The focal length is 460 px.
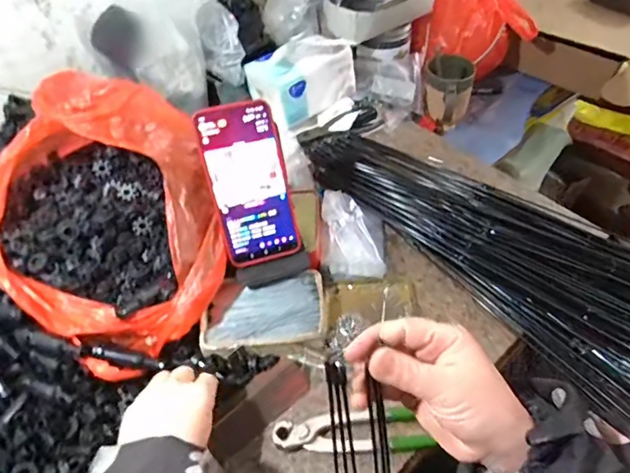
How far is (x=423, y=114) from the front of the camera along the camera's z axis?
30.39 inches

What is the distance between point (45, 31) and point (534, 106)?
0.906 m

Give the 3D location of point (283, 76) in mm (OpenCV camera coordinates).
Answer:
(-44, -226, 651)

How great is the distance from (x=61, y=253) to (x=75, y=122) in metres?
0.127

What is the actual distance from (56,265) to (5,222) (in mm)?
69

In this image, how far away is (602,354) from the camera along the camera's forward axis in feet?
1.492

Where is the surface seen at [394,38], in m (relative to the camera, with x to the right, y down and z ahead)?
(0.137, -0.339, 0.773)

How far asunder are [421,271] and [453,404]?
0.301m

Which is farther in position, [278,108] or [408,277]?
[278,108]

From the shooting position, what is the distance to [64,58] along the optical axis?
67.2cm

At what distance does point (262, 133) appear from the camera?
46.3 centimetres

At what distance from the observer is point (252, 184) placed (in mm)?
478

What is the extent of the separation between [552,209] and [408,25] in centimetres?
40.4

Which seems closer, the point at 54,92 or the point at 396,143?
the point at 54,92

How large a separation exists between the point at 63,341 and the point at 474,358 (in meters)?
0.384

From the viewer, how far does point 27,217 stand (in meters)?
0.484

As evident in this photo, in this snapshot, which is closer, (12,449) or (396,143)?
(12,449)

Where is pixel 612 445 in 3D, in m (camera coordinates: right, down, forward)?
(0.189, 0.132, 0.276)

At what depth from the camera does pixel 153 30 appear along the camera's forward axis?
610 mm

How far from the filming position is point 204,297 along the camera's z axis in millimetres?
464

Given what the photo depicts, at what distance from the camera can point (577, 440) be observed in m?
0.245

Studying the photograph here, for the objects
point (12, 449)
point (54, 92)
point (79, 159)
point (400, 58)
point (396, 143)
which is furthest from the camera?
point (400, 58)

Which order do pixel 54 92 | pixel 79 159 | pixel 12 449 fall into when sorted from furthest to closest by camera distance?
pixel 79 159, pixel 54 92, pixel 12 449
